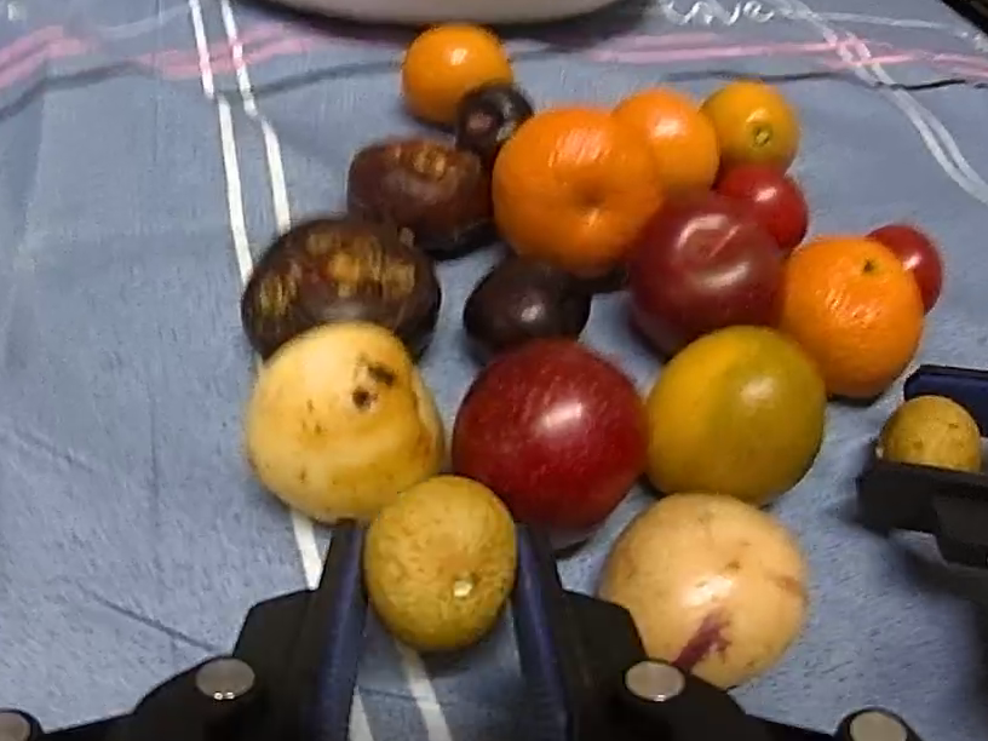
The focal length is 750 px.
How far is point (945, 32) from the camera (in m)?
0.374
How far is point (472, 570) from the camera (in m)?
0.110
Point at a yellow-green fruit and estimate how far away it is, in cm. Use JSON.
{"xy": [438, 551], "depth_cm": 11.0}
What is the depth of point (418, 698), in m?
0.124
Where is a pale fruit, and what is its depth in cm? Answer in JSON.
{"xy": [708, 578], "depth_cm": 11.8}
